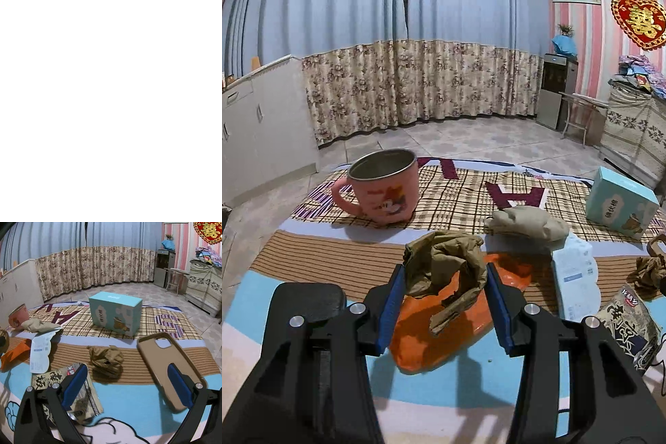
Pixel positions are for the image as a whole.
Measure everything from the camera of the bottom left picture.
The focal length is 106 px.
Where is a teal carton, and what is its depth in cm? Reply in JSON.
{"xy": [116, 312], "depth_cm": 19.8}
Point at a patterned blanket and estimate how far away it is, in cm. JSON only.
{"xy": [135, 401], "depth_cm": 12.0}
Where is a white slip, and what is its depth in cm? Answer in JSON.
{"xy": [40, 355], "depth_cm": 13.9}
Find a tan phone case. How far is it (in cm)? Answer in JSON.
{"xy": [159, 364], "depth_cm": 16.1}
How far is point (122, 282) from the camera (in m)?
2.481
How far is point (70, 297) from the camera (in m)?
1.718
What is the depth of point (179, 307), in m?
1.501
